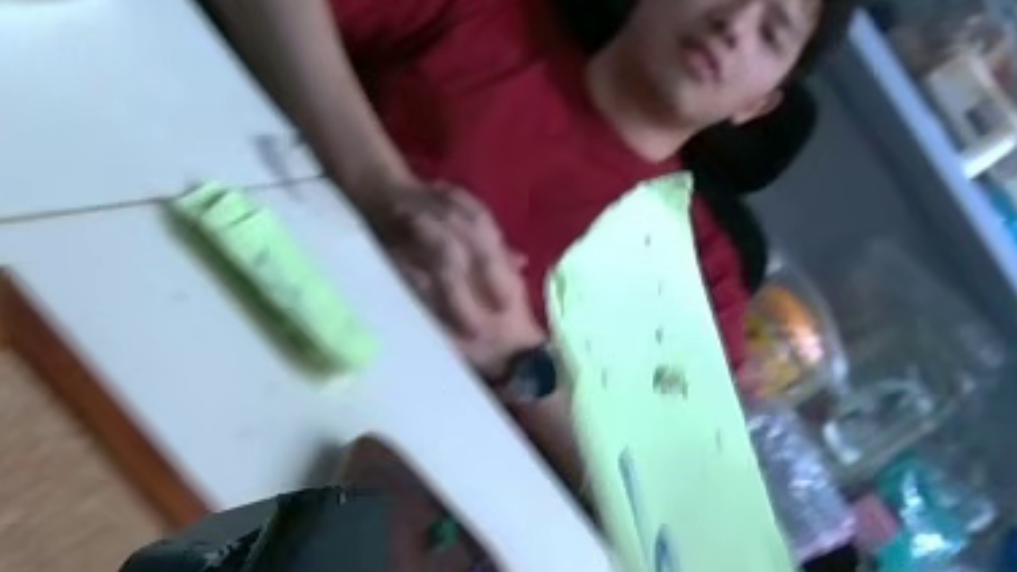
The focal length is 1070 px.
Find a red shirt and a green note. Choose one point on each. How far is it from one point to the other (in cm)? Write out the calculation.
Red shirt: pixel (468, 60), depth: about 89.1 cm
Green note: pixel (246, 241), depth: about 43.5 cm
Offset across the image: about 24.1 cm
Depth offset = 89.1 - 43.5 = 45.6 cm
Straight-line distance = sqrt(offset across the image^2 + depth offset^2) = sqrt(24.1^2 + 45.6^2) = 51.6 cm
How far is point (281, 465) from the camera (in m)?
0.374
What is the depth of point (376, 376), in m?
0.496
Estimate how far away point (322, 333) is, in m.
0.451
